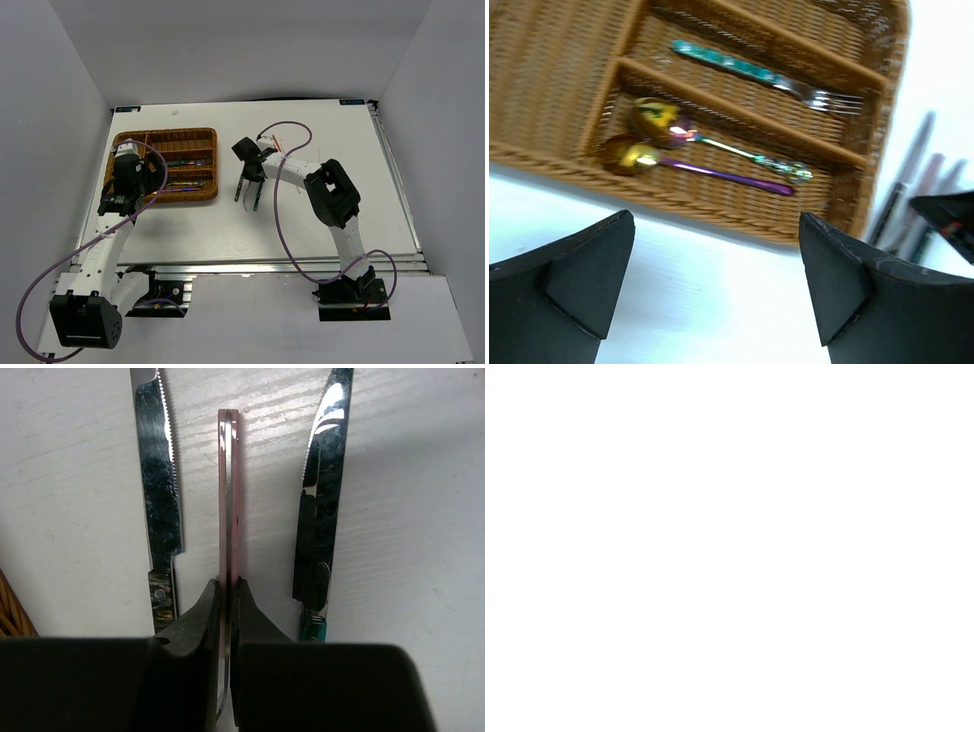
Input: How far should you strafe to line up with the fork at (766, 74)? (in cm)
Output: right by 4.7 cm
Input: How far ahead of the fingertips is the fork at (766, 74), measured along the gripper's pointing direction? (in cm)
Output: roughly 21.3 cm
